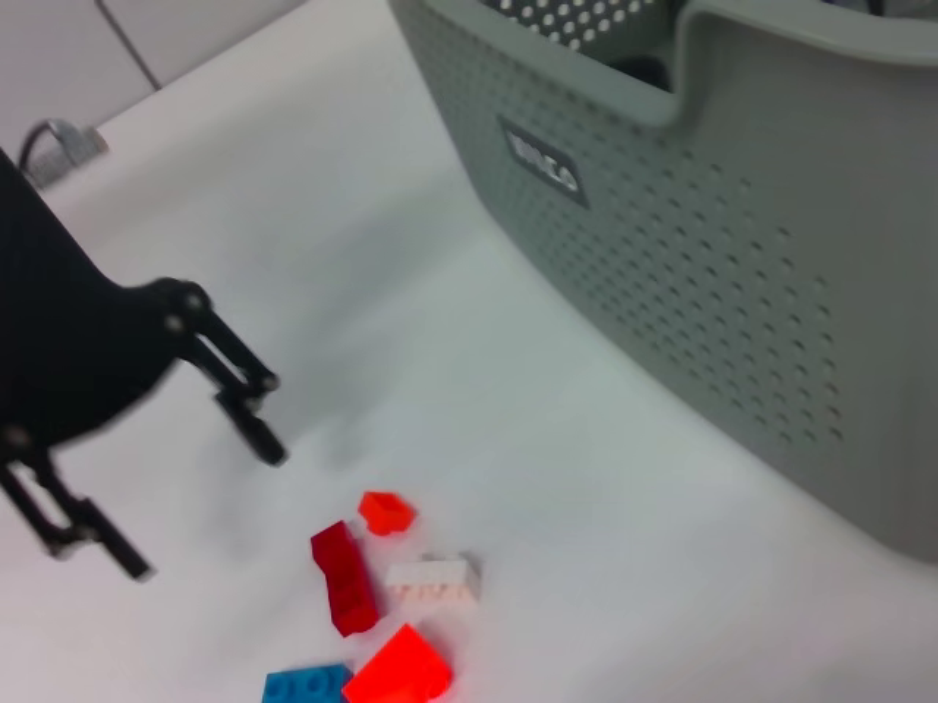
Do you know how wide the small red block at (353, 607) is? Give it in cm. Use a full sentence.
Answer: The true width of the small red block at (353, 607) is 1.5 centimetres.
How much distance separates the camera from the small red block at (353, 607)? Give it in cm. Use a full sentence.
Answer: Relative to the camera, the small red block at (353, 607) sits at a depth of 32.4 centimetres.
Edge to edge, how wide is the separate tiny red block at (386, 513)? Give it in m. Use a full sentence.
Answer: The separate tiny red block at (386, 513) has a width of 0.022 metres.
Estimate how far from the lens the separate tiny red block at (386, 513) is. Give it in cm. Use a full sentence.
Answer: The distance from the camera to the separate tiny red block at (386, 513) is 34.5 centimetres.
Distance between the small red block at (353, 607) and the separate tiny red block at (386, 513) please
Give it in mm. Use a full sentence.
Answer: distance from the small red block at (353, 607) to the separate tiny red block at (386, 513) is roughly 38 millimetres
